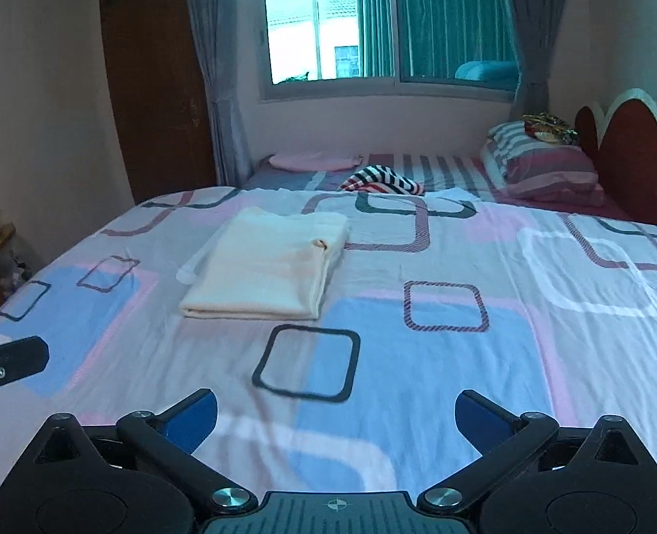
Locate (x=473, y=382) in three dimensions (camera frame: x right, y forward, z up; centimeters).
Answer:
(15.1, 34.1, -11.8)

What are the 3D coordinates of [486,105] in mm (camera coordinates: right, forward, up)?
(945, 1916, 1010)

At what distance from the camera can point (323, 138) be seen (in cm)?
221.5

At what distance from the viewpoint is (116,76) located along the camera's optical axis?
2130 mm

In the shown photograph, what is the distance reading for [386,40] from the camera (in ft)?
6.44

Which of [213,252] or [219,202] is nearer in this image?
[213,252]

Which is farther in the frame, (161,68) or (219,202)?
(161,68)

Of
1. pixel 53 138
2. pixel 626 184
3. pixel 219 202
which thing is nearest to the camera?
pixel 219 202

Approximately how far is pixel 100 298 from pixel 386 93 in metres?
2.03

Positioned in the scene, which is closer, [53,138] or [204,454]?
[204,454]

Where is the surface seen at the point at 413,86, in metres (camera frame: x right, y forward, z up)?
(0.510, 1.991, 1.124)

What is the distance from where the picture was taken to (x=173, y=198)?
88.2 cm

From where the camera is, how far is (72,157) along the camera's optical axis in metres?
2.03

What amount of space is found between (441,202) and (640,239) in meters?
0.49

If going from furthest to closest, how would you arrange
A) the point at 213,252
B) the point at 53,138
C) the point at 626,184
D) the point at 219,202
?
the point at 53,138 > the point at 626,184 > the point at 219,202 > the point at 213,252

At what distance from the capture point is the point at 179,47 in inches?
77.17

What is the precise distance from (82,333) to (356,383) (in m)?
0.40

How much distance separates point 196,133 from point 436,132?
158.4cm

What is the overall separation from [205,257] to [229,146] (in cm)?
182.5

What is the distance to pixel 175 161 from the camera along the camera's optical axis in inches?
95.24

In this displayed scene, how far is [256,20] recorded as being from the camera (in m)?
1.93

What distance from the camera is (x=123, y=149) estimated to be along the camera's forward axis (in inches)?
96.57

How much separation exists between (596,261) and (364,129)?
1.84m
